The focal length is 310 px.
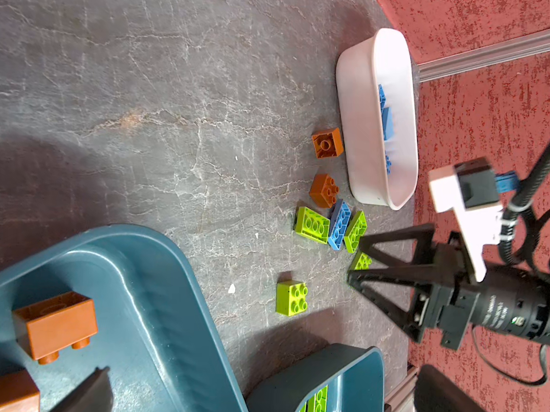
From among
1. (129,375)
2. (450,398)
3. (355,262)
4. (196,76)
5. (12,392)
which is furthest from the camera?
(355,262)

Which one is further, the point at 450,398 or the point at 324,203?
the point at 324,203

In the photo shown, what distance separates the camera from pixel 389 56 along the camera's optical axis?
526 mm

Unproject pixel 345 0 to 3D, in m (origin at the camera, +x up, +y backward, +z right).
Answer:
(0.299, -0.487, 0.108)

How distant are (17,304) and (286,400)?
0.758 feet

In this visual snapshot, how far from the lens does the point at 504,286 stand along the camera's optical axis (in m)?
0.27

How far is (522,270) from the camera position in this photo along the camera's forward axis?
0.928 ft

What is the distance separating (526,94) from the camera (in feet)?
2.39

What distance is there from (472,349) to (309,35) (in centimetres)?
74.9

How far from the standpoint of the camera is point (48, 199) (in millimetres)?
184

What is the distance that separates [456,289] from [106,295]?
0.887 feet

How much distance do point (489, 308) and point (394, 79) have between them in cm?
39.4

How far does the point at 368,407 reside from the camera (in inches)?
17.68

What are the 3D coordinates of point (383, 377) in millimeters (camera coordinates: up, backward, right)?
(-226, -439, 152)

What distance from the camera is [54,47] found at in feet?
0.61

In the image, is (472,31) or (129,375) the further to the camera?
(472,31)

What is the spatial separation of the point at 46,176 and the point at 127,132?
60 mm

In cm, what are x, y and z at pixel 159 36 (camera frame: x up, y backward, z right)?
(12.5, -24.2, -9.2)

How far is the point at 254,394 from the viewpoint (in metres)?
0.32

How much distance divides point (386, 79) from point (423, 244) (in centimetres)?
32.4

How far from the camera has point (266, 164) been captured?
34.4cm

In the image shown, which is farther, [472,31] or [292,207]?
[472,31]

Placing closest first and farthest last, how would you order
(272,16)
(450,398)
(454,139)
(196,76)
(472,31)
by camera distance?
(450,398) < (196,76) < (272,16) < (472,31) < (454,139)
